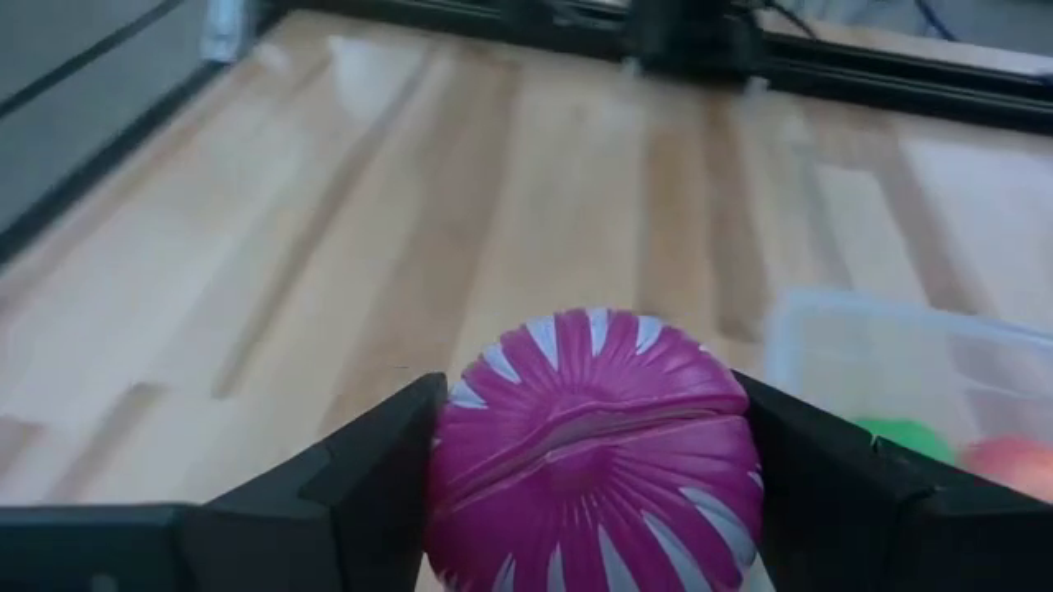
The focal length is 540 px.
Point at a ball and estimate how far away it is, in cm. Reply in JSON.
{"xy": [598, 490], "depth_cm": 6.6}
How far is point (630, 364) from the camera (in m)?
0.075
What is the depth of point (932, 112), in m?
0.463
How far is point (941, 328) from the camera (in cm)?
18.8
